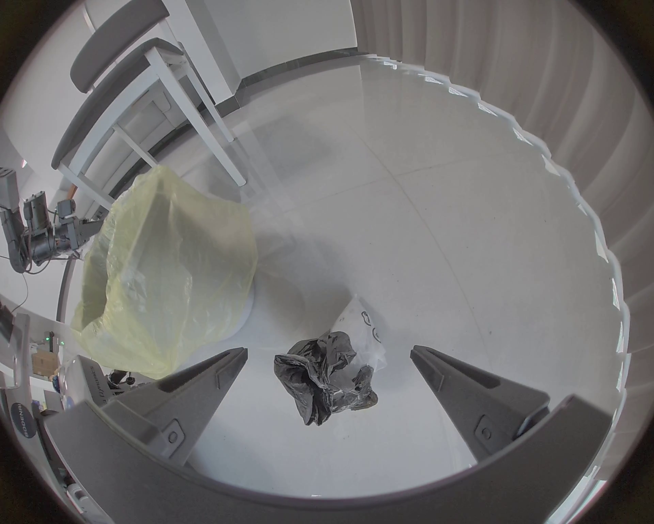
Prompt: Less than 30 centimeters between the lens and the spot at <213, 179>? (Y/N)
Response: N

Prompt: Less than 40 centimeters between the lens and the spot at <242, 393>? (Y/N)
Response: Y

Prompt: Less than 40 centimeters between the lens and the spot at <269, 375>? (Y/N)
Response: Y

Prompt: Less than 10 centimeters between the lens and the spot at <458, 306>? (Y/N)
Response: N

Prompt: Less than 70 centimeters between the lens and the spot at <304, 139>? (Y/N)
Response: Y

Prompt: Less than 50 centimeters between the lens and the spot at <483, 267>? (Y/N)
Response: Y

